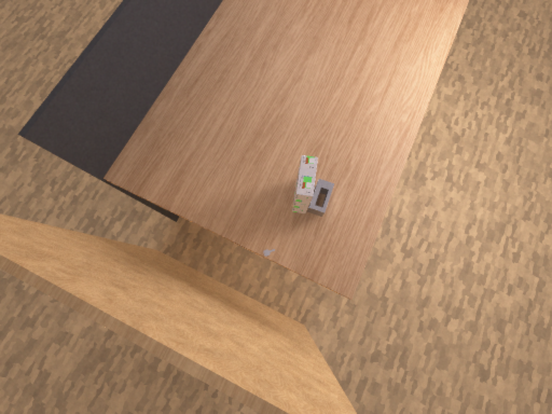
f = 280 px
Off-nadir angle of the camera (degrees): 14
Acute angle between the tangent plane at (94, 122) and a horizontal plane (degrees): 90
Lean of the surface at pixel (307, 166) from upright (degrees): 90
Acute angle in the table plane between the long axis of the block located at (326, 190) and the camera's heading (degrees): 20
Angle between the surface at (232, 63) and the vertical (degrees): 90
